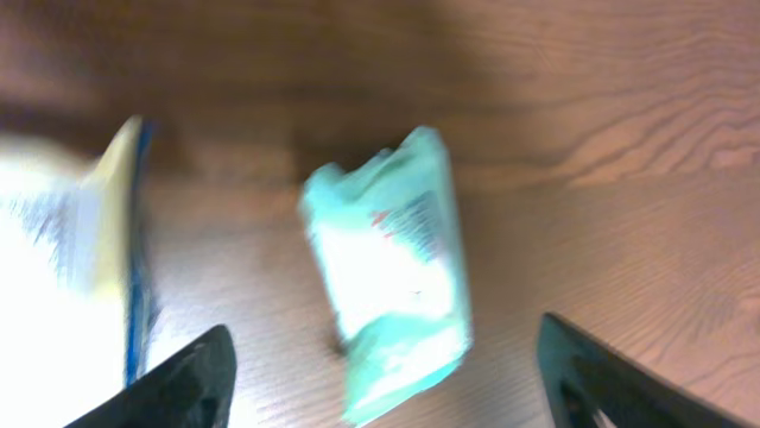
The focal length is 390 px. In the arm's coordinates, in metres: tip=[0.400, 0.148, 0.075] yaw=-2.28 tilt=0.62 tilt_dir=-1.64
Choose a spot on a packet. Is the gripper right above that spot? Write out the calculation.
Packet: at (75, 293)
Where the gripper would land: (279, 279)
Error right in the picture ~ -0.066 m
Error up in the picture ~ 0.012 m, ignoring height (the point only appears below the landing spot because of the viewpoint)
Picture right, in the arm's axes = (cos(yaw), sin(yaw)) = (cos(-2.28), sin(-2.28)) = (-0.651, -0.759)
Picture up, in the arm's axes = (-sin(yaw), cos(yaw)) = (0.759, -0.651)
Move = error right * picture right + error up * picture up = -0.066 * (-0.651, -0.759) + 0.012 * (0.759, -0.651) = (0.052, 0.042) m
New position = tip + move = (0.400, 0.148) + (0.052, 0.042) = (0.452, 0.190) m
Distance to move = sqrt(0.052**2 + 0.042**2) = 0.067 m
Lined up (within 0.02 m)? 0.067 >= 0.02, so no
